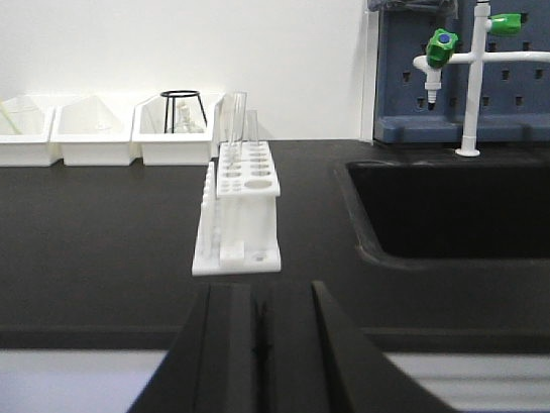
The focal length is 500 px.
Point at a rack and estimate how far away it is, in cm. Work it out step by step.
Pixel: (239, 213)
Edge pixels: (201, 205), (276, 205)
Span in the image = 276 - 201 = 75 px
Actual span: about 8.5 cm
Distance from the camera = focal length * actual span / span in the image = 500 * 8.5 / 75 = 56.7 cm
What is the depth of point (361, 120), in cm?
115.1
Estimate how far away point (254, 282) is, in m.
0.54
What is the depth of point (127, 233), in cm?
67.2
